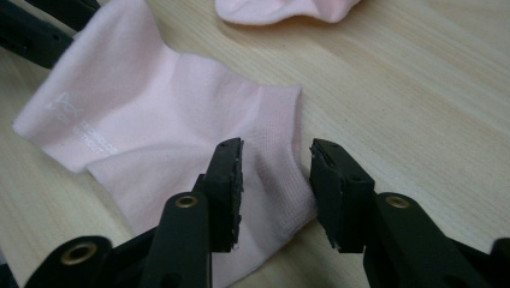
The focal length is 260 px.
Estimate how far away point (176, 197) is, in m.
0.066
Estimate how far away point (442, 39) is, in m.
0.139
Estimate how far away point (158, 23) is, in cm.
16.0
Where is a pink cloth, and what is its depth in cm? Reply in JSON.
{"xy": [135, 107], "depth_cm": 13.0}
